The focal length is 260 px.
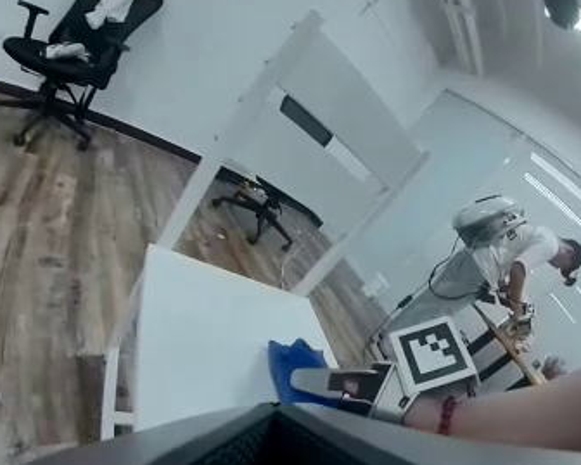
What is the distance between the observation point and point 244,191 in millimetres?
2525

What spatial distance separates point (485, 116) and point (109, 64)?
340.0 cm

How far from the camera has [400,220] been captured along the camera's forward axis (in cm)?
285.5

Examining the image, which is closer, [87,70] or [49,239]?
[49,239]

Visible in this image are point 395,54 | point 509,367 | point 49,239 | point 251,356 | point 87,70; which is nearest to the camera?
point 251,356

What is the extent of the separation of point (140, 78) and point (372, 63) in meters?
2.14

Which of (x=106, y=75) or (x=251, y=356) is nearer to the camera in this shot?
(x=251, y=356)

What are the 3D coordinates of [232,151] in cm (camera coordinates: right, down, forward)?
(-8.5, -12.3, 38.5)

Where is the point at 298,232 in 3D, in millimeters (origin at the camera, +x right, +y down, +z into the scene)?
(79, -2, 2682)

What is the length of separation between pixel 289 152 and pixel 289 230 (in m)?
2.12

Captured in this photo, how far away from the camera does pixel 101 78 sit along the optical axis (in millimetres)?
1167

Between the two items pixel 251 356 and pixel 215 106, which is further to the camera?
pixel 215 106

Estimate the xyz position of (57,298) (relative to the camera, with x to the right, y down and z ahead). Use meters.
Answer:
(-0.679, 0.169, 0.585)

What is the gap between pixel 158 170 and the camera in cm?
169.6

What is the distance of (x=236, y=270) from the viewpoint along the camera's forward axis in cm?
134.9

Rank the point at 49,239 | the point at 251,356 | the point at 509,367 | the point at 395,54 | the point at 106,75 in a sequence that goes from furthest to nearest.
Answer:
the point at 395,54 → the point at 509,367 → the point at 106,75 → the point at 49,239 → the point at 251,356

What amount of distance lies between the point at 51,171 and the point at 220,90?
1465 millimetres

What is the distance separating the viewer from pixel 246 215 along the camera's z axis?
2099 millimetres

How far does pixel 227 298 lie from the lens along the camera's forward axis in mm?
436

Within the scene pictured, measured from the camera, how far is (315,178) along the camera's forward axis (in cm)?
46.5

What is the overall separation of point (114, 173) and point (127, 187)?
0.14m

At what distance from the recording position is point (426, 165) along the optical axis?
282.0cm

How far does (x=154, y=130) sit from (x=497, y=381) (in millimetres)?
3465
